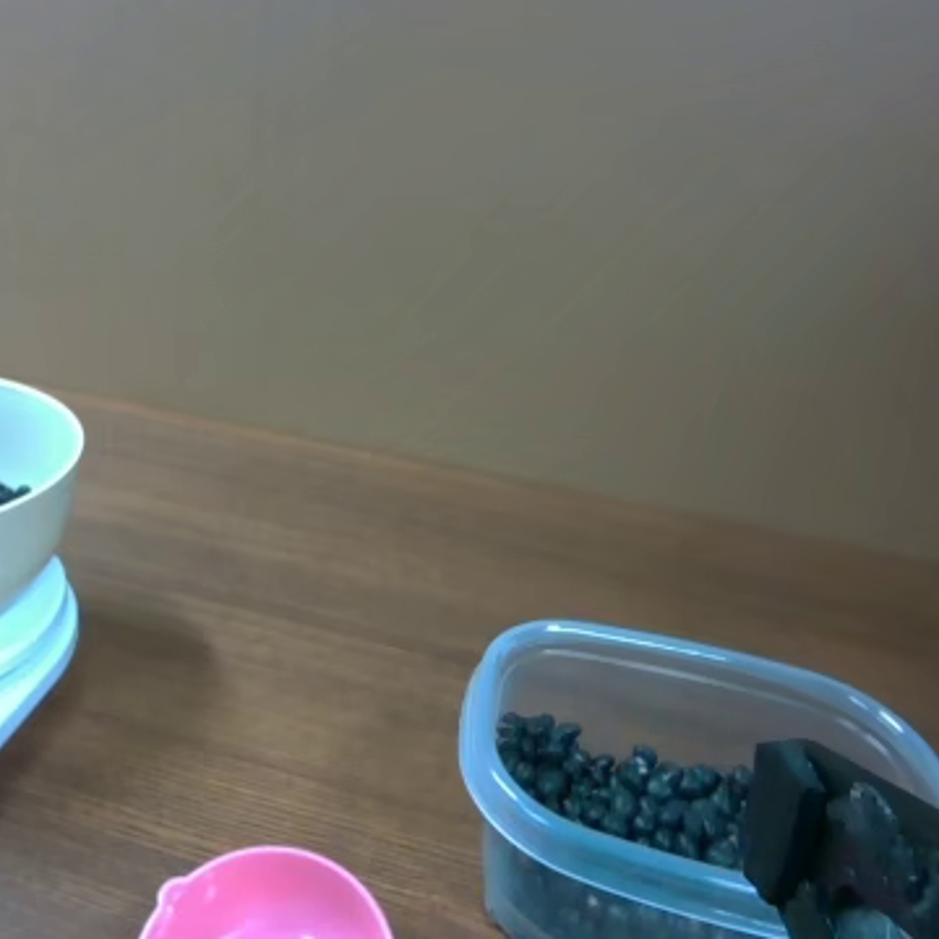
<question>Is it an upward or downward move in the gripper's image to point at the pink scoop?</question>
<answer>Down</answer>
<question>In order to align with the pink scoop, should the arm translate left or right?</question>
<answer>Left</answer>
